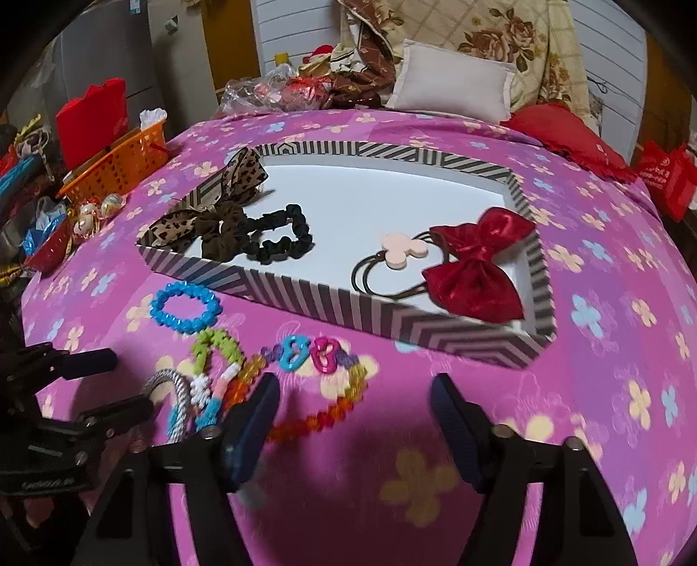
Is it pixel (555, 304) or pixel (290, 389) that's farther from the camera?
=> Pixel (555, 304).
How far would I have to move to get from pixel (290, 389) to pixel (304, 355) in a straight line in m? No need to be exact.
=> 0.02 metres.
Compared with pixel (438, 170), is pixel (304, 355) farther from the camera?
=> No.
